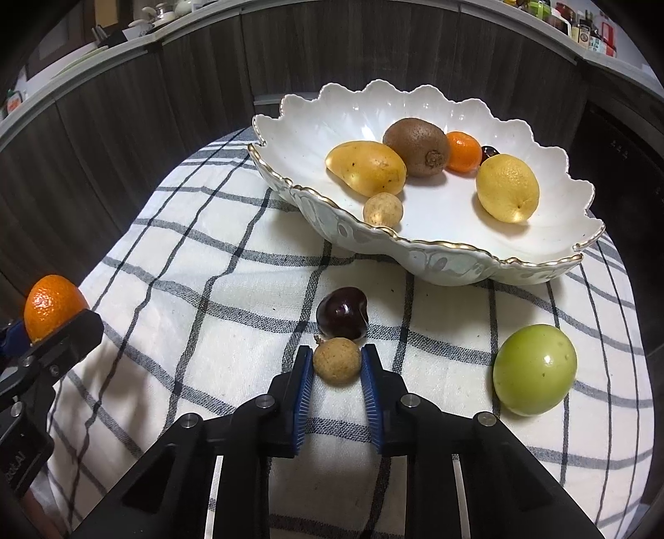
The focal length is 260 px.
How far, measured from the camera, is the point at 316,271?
0.524 feet

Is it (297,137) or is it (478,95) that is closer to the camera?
(297,137)

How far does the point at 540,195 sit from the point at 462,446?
22.9 cm

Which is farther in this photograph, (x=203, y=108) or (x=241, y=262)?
(x=203, y=108)

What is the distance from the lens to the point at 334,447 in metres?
0.102

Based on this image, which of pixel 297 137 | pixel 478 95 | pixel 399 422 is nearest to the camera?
pixel 399 422

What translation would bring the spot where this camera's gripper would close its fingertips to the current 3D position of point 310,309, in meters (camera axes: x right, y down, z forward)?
(-0.016, -0.023, 0.015)

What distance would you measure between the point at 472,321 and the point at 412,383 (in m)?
0.056

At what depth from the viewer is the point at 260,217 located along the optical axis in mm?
190

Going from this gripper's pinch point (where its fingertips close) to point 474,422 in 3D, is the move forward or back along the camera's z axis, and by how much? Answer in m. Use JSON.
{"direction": "back", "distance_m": 0.065}

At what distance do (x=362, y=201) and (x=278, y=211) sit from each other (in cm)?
6.6

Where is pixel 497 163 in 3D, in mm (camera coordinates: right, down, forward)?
(120, -91, 147)

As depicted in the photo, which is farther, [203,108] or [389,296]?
[203,108]

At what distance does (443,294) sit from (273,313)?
103mm

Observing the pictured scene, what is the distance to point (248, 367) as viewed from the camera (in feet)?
0.408

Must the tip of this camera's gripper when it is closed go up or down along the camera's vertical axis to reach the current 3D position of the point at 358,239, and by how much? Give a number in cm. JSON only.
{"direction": "up", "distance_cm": 5.8}

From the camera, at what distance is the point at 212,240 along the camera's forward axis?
0.178 metres

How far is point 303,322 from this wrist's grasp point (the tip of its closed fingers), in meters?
0.027

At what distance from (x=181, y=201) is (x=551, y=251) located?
12.54 inches

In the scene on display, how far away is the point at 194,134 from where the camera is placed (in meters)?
0.754

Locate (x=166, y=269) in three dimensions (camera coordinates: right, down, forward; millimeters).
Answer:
(-128, -13, 163)

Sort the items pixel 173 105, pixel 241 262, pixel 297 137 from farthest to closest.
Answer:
pixel 173 105 > pixel 297 137 > pixel 241 262

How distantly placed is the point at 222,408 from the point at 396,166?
186 mm

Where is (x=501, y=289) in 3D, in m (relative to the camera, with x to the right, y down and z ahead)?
(0.114, 0.002, 0.151)

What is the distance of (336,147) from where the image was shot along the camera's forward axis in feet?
0.635

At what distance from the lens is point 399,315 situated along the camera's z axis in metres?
0.143

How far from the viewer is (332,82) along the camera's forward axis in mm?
552
